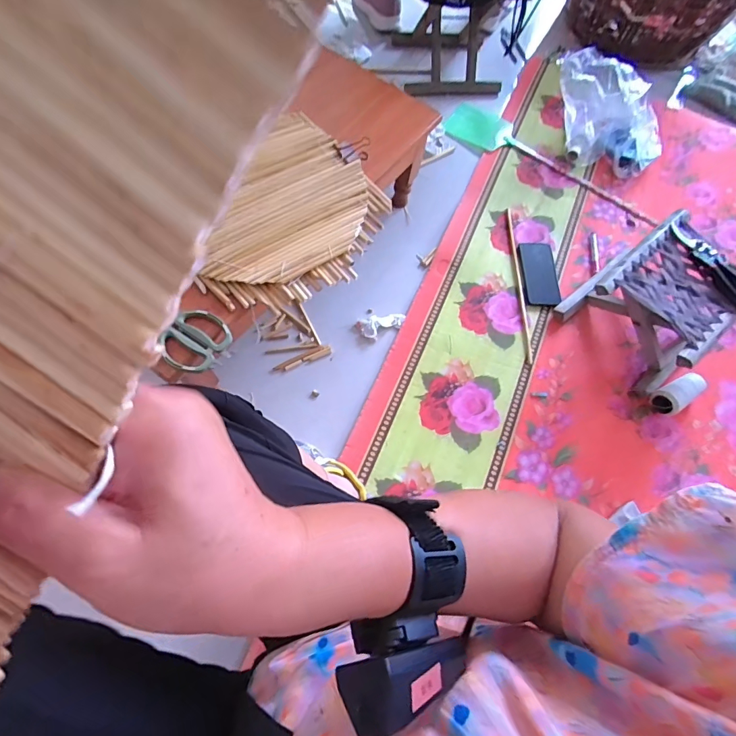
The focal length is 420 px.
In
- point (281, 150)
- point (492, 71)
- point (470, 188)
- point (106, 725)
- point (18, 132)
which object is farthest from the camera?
point (492, 71)

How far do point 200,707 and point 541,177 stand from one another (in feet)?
3.829

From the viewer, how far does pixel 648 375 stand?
33.78 inches

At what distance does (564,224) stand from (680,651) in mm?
993

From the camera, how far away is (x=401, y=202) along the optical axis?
38.95 inches

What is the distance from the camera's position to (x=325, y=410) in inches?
31.91

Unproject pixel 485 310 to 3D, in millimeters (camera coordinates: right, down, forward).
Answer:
(253, -124, 905)

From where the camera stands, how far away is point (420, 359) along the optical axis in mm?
849

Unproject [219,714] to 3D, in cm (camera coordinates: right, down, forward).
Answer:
(-13.1, 30.5, 37.0)

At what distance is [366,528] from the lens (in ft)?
0.625

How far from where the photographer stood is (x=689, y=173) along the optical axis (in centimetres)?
105.4

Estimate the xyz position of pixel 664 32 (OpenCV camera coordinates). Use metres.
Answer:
(0.767, -0.869, 1.085)

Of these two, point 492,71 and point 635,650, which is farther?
point 492,71

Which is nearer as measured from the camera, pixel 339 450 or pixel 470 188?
pixel 339 450

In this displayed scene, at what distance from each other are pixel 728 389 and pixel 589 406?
0.986 ft

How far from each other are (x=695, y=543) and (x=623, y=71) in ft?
3.624

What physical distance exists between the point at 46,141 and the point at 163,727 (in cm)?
97.3

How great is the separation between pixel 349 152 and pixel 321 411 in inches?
18.31

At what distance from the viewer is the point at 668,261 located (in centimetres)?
78.3

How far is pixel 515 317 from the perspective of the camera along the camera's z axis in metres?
0.893

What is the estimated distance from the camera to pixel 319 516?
0.605 ft

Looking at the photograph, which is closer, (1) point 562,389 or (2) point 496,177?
(1) point 562,389

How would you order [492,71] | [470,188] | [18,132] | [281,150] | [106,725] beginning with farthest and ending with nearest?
[492,71], [470,188], [18,132], [281,150], [106,725]
